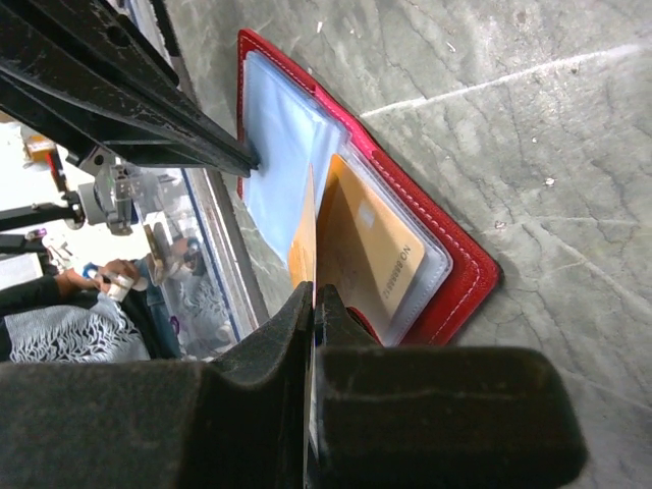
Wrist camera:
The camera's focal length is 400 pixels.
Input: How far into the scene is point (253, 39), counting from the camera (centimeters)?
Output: 19 centimeters.
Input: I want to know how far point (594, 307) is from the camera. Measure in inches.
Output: 4 inches.
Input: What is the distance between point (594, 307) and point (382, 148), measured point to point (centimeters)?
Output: 8 centimeters.
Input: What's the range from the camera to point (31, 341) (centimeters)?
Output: 97 centimeters.
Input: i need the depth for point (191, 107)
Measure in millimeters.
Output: 187 millimeters.
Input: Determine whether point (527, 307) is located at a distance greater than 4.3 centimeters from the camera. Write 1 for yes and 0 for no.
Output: 1
